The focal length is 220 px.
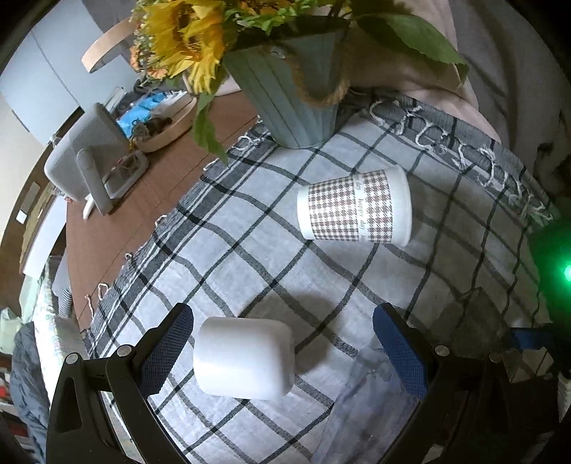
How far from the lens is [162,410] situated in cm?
16.9

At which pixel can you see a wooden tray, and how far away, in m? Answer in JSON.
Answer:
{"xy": [167, 125], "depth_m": 0.369}

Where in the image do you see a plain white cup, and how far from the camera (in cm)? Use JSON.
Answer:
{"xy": [244, 357], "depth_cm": 12.8}

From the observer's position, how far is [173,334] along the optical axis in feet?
0.280

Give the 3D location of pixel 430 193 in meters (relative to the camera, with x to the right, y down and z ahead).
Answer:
(0.172, -0.057, 0.210)

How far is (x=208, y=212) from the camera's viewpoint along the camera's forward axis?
266mm

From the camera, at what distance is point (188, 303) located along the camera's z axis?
0.219 m

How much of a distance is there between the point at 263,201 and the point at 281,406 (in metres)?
0.218

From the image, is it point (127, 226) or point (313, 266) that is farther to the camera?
point (127, 226)

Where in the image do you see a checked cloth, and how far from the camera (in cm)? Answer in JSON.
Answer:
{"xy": [228, 250], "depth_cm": 23.5}

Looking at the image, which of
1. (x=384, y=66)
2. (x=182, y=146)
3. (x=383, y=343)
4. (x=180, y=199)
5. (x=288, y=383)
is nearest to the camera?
(x=383, y=343)

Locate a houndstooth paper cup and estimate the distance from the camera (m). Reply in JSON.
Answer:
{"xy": [354, 211], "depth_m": 0.163}

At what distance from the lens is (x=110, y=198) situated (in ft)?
1.032

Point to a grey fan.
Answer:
[85, 160]

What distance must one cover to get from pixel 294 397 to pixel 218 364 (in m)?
0.084

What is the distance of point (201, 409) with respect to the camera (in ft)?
0.544

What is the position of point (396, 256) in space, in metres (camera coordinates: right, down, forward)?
(0.111, 0.013, 0.193)

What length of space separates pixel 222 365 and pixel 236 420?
9.4cm

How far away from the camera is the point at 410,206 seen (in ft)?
0.469

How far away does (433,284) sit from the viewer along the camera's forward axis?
17.2 centimetres

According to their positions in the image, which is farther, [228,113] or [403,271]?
[228,113]

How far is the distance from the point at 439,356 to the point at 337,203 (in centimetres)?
13.4
